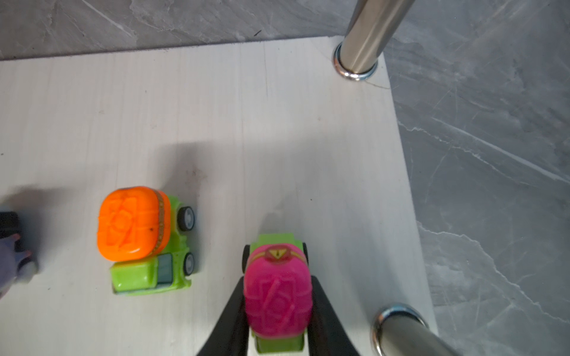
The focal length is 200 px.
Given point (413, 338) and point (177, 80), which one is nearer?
point (413, 338)

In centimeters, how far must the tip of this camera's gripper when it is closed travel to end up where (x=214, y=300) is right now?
4.2

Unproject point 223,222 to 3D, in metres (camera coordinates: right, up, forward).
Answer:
(-0.033, -0.027, 0.118)

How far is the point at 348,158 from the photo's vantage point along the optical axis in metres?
0.12

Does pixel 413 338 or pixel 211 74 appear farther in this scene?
pixel 211 74

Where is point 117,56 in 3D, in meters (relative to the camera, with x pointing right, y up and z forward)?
(-0.114, 0.077, 0.140)

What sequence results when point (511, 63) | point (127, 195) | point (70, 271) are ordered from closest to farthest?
point (127, 195) → point (70, 271) → point (511, 63)

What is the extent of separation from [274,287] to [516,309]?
233 mm

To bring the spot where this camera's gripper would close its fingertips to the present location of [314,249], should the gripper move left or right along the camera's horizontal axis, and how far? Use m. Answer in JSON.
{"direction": "right", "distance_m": 0.020}

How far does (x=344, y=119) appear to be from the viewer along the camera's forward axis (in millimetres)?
130

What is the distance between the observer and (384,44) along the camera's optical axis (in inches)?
4.61

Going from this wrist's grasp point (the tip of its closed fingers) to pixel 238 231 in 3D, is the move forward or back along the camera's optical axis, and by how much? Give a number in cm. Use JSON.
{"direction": "forward", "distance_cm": 2.2}

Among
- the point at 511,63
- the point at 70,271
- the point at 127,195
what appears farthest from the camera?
the point at 511,63

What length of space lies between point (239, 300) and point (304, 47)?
5.80 inches

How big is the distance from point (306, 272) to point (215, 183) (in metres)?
0.07

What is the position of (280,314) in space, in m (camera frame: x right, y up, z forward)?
(0.001, -0.045, 0.069)

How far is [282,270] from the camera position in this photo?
72 millimetres

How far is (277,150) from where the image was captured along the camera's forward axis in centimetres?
12.6

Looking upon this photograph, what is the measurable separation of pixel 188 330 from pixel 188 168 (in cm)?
8.4

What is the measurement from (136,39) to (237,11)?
0.380 feet

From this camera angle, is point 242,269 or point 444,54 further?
point 444,54

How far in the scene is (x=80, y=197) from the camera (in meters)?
0.12

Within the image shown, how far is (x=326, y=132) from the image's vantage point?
0.421ft

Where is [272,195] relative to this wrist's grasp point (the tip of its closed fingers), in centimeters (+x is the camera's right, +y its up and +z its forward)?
(-0.4, 3.9, 2.6)

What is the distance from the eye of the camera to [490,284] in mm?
171

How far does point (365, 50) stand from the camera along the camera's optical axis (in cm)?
11.9

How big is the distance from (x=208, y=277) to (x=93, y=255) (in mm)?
68
